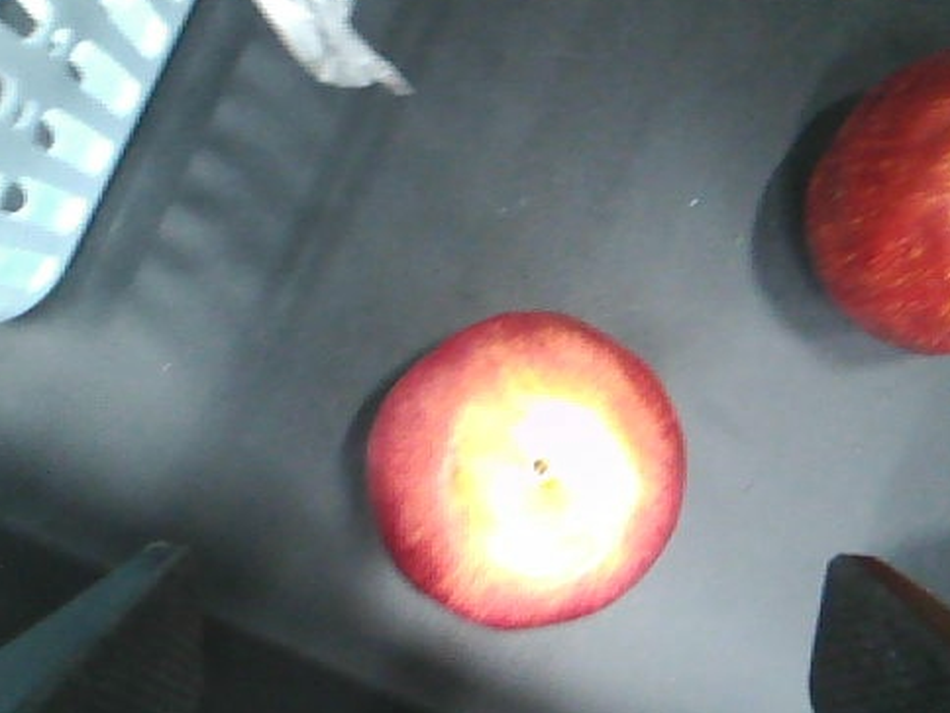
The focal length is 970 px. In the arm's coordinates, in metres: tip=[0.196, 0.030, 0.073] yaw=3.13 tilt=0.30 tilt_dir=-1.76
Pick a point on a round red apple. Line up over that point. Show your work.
Round red apple: at (525, 460)
Where the gripper would land: (486, 470)
Gap right in the picture ≈ 0.009 m
Gap up in the picture ≈ 0.002 m
Picture right, in the arm's axes = (cos(yaw), sin(yaw)) = (cos(3.13), sin(3.13)) = (-1.000, 0.012)
Picture up, in the arm's axes = (-sin(yaw), cos(yaw)) = (-0.012, -1.000)
Move = gap right * picture right + gap up * picture up = 0.009 * (-1.000, 0.012) + 0.002 * (-0.012, -1.000) = (-0.009, -0.002) m
New position = tip + move = (0.196, 0.030) + (-0.009, -0.002) = (0.187, 0.028) m
Distance to move = sqrt((-0.009)^2 + (-0.002)^2) = 0.009 m
Already lined up (within 0.02 m)? 0.009 < 0.02, so yes
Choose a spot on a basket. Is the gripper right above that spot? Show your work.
Basket: at (32, 46)
Where the gripper would land: (486, 470)
Gap right in the picture ≈ -0.096 m
Gap up in the picture ≈ 0.089 m
Picture right, in the arm's axes = (cos(yaw), sin(yaw)) = (cos(3.13), sin(3.13)) = (-1.000, 0.012)
Picture up, in the arm's axes = (-sin(yaw), cos(yaw)) = (-0.012, -1.000)
Move = gap right * picture right + gap up * picture up = -0.096 * (-1.000, 0.012) + 0.089 * (-0.012, -1.000) = (0.095, -0.090) m
New position = tip + move = (0.196, 0.030) + (0.095, -0.090) = (0.291, -0.060) m
Distance to move = sqrt(0.095^2 + (-0.090)^2) = 0.131 m
Lined up (within 0.02 m)? 0.131 >= 0.02, so no
